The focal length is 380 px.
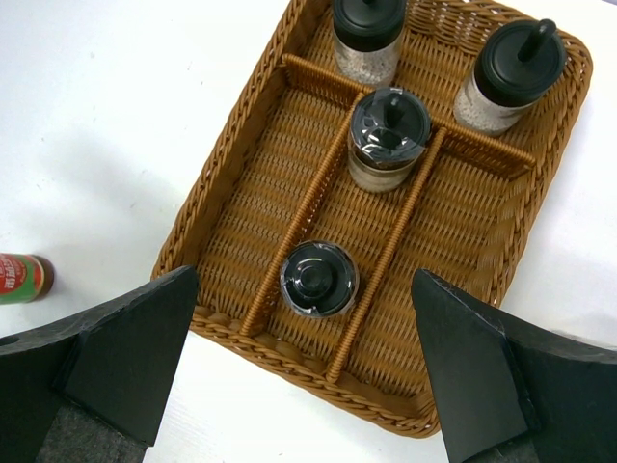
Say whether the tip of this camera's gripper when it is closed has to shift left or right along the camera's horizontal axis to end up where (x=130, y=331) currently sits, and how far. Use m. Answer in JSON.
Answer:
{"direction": "left", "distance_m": 0.043}

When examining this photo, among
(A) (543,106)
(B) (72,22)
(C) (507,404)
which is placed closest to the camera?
(C) (507,404)

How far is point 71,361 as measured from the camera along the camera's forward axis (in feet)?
0.248

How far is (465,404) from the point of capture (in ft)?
0.313

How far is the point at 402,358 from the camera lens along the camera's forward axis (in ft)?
1.226

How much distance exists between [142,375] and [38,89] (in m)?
0.491

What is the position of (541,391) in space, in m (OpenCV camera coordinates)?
(0.038, 0.027, 0.063)

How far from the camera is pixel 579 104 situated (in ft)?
1.113

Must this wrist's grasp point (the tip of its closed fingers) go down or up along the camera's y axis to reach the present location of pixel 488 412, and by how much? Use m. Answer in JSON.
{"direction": "down", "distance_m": 0.022}

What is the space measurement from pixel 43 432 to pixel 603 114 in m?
0.508

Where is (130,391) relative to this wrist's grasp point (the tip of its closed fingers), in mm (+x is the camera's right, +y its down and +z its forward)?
(-44, 24, -51)

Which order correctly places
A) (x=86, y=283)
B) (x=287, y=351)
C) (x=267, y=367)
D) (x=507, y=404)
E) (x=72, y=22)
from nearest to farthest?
(x=507, y=404), (x=267, y=367), (x=287, y=351), (x=86, y=283), (x=72, y=22)

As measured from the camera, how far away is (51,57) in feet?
1.481

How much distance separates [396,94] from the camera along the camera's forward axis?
0.293 metres

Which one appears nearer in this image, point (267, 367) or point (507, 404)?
point (507, 404)

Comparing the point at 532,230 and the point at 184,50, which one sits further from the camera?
the point at 184,50

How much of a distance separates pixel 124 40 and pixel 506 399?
1.726ft

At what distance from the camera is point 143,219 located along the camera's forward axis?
0.418m

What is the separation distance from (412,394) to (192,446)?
0.230 metres

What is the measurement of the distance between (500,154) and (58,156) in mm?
478

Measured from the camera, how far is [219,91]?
430mm

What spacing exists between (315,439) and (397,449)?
0.082m

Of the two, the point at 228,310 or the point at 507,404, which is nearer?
the point at 507,404

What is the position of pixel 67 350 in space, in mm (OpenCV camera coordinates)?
(-49, 24, 74)

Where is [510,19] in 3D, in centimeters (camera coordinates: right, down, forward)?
(18.4, -19.9, 35.5)

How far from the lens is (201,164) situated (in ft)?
1.382

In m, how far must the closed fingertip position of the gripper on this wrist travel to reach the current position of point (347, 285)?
0.136
